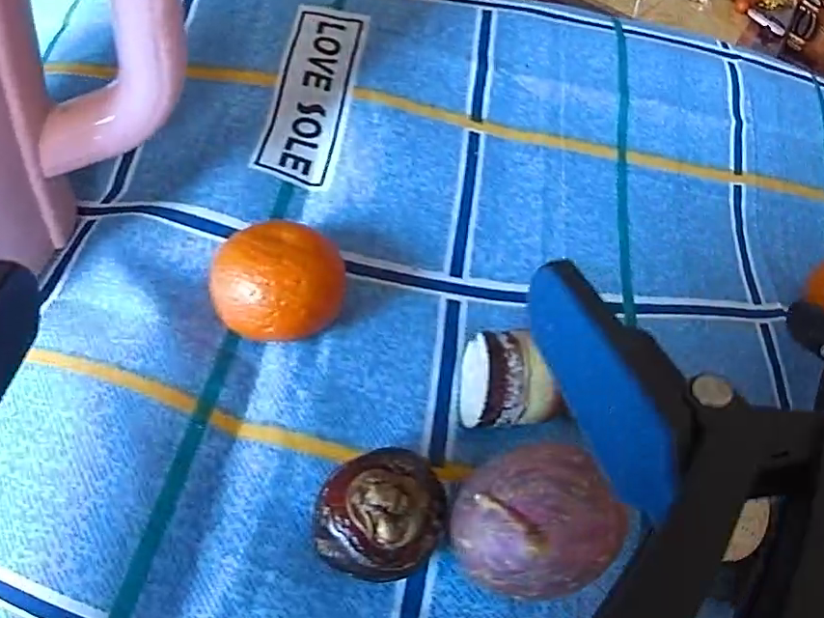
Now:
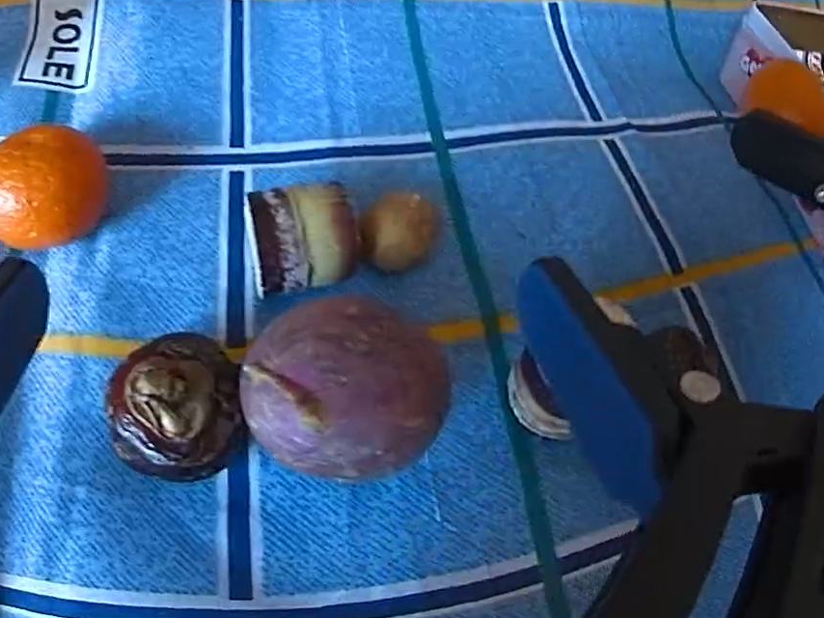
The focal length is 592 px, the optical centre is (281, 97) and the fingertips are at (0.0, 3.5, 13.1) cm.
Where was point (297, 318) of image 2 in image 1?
[527, 458]
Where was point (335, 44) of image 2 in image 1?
[555, 195]
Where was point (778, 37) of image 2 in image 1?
out of view
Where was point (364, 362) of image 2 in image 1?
[582, 506]
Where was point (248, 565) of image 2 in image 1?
out of view
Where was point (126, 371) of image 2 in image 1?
[349, 477]
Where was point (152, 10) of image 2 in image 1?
[397, 125]
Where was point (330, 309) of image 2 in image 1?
[555, 455]
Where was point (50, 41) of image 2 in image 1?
[290, 131]
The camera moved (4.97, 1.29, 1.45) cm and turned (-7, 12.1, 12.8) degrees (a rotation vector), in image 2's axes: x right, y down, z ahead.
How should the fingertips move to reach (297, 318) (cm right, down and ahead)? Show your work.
Match in image 1: (527, 458)
Lens distortion: too large to triangulate
Depth ≈ 12.9 cm
Right of the camera ≈ 0.4 cm
Down from the camera ≈ 5.0 cm
Offset = (right, down, depth) - fingertips = (0.4, 5.0, 12.9) - (0.0, 3.5, 13.1) = (0.4, 1.5, -0.2) cm
Is that point where the fingertips would close? maybe
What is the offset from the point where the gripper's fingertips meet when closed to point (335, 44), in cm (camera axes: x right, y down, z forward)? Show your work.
Match in image 1: (555, 195)
Lens distortion: too large to triangulate
Depth ≈ 25.4 cm
Right of the camera = (x - centre x) · depth / focal length = (335 - 281) · 25.4 / 592 = 2.3 cm
Down from the camera = (y - centre y) · depth / focal length = (44 - 97) · 25.4 / 592 = -2.3 cm
Offset = (right, down, depth) - fingertips = (2.3, -2.3, 25.4) - (0.0, 3.5, 13.1) = (2.3, -5.8, 12.3) cm
Is that point where the fingertips would close? no
